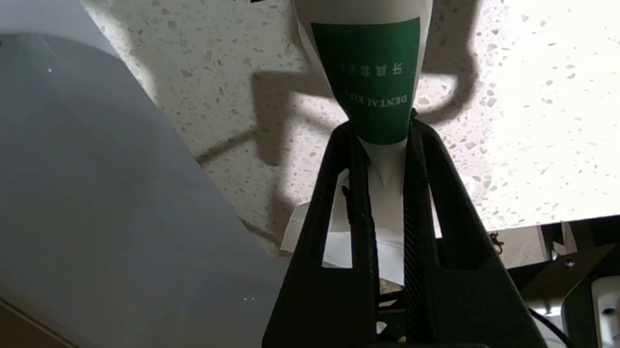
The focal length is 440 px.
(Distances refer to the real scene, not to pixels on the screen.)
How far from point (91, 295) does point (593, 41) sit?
1.14m

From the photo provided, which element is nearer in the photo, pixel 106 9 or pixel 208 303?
pixel 106 9

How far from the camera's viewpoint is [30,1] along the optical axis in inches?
17.98

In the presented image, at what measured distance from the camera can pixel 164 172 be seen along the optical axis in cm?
112.6

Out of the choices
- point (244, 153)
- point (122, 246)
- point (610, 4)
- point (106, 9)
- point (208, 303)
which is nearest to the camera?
point (610, 4)

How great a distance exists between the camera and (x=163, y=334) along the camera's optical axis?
1225mm

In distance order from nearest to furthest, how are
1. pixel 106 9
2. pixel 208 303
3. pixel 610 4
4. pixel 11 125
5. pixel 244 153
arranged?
1. pixel 610 4
2. pixel 106 9
3. pixel 244 153
4. pixel 11 125
5. pixel 208 303

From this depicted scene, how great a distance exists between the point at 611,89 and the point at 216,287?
1287mm

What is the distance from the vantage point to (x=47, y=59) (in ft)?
3.09

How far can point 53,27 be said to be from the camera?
0.47 m

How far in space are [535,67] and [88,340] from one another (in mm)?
1160

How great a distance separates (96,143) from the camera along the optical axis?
1.08m

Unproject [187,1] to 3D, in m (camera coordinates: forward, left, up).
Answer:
(0.185, 0.050, 0.072)

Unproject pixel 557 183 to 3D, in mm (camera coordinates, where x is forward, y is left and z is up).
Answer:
(225, -132, -5)

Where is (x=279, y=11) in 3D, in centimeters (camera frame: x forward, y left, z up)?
(18.2, 1.2, 6.7)

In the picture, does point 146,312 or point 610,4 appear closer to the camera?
point 610,4

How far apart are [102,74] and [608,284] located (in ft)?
3.16

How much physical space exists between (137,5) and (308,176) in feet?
0.39

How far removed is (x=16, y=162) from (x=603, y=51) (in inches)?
40.91

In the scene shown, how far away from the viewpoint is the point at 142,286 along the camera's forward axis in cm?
118.0

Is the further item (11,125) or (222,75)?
(11,125)

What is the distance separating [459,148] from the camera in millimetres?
218

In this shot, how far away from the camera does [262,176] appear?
0.26 meters
